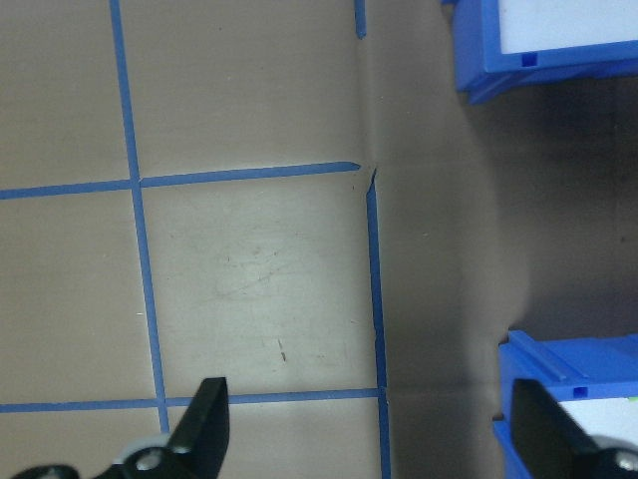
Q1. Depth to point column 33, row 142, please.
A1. 47.9 cm

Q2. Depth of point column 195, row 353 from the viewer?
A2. 49.5 cm

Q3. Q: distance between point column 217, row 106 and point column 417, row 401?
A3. 36.7 cm

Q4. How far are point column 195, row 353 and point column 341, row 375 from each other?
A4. 15.8 cm

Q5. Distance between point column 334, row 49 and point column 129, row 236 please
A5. 28.3 cm

